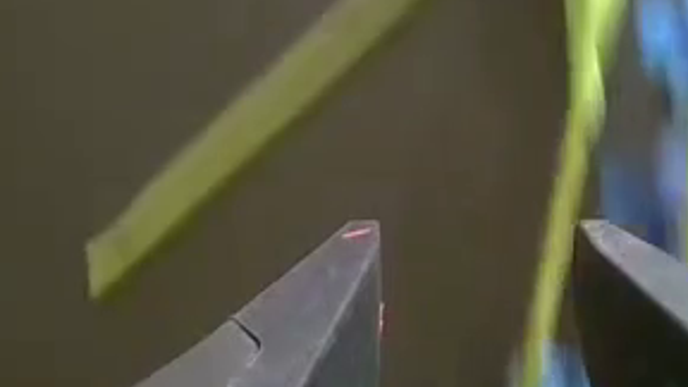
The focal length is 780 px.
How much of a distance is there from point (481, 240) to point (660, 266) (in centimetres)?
12.6

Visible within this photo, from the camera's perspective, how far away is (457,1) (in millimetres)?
230

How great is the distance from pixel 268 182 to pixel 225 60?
4.5cm

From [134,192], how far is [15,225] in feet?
0.146

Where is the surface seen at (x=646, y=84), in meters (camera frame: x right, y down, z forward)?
(0.083, -0.029, 0.205)

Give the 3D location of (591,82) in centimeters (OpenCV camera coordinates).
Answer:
(6.7, -3.0, 20.4)

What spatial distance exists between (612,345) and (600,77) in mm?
131

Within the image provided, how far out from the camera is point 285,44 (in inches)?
9.75

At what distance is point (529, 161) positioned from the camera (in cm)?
21.2

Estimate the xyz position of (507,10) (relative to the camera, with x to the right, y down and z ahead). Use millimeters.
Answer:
(48, -54, 224)

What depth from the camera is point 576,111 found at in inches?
8.15

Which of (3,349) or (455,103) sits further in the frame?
(3,349)

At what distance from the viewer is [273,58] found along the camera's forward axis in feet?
0.813

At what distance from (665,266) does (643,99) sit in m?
0.131

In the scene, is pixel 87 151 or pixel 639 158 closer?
pixel 639 158

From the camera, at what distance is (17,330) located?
0.257m

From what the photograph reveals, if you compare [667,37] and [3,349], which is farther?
[3,349]

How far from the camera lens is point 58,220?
0.261 m

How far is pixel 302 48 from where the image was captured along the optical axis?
0.804 feet

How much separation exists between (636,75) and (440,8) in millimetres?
61

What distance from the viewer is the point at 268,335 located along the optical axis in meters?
0.074
